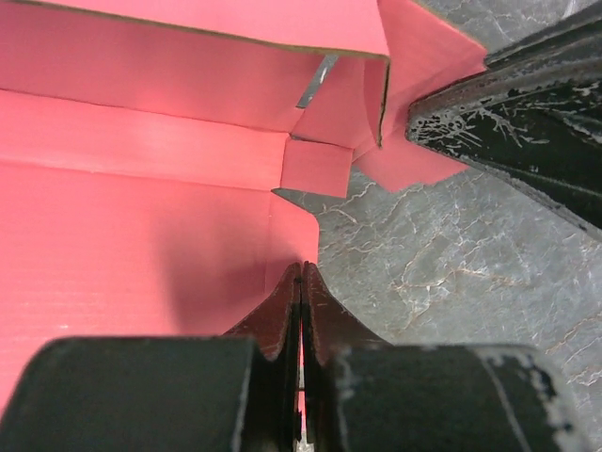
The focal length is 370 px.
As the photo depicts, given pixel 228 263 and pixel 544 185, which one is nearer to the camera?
pixel 544 185

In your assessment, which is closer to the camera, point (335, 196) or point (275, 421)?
point (275, 421)

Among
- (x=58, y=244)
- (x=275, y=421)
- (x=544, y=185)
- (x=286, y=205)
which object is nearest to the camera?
(x=275, y=421)

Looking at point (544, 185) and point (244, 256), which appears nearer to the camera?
point (544, 185)

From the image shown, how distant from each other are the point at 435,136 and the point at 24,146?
135 mm

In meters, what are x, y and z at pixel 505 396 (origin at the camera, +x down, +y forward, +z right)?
(0.014, 0.031, 0.017)

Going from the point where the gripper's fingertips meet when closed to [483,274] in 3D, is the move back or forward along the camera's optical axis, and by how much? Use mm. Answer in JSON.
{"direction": "forward", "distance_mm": 37}

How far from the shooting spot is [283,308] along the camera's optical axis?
100 mm

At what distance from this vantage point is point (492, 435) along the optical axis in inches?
1.14

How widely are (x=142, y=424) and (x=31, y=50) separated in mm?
122

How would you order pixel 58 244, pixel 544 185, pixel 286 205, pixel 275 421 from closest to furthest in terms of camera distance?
pixel 275 421, pixel 544 185, pixel 58 244, pixel 286 205

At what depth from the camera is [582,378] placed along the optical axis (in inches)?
8.04

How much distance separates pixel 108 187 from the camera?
0.13 metres

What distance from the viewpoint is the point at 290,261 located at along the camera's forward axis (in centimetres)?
15.1

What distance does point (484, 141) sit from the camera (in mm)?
93

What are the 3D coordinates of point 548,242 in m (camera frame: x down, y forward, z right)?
(0.009, 0.203, 0.134)

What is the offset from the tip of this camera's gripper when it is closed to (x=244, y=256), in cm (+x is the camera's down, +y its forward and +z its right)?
(-0.8, -0.4, -2.2)

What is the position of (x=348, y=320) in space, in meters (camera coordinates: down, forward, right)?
(0.023, 0.092, 0.010)

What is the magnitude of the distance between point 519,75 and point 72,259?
0.14 meters

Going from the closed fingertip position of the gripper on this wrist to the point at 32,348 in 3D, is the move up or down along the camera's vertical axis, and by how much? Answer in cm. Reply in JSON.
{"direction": "down", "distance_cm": 2.1}

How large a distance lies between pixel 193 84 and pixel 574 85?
0.10 m

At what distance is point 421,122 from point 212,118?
79 millimetres

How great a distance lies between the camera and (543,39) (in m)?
0.08

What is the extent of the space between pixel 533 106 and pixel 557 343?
6.90 inches

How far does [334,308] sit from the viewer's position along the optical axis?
10.0 cm

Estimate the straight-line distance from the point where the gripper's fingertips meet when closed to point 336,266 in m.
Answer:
0.02

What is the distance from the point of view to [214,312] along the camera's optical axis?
14.1 cm
